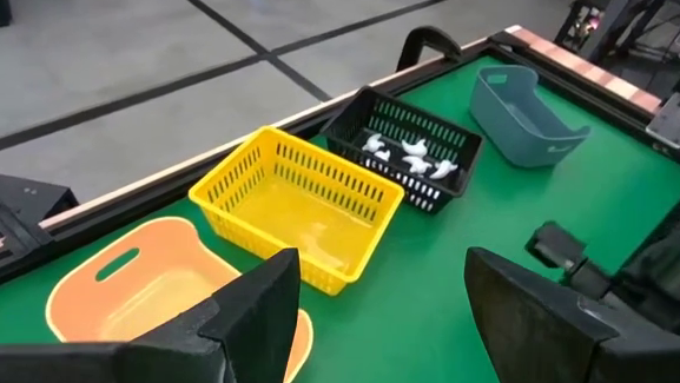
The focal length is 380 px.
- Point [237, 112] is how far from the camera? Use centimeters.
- about 177.7 cm
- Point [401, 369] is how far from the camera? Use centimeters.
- about 29.5 cm
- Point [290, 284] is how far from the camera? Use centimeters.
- about 9.0 cm
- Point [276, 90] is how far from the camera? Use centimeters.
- about 193.7 cm
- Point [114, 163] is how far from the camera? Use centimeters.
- about 146.3 cm
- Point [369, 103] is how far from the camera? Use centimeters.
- about 46.7 cm
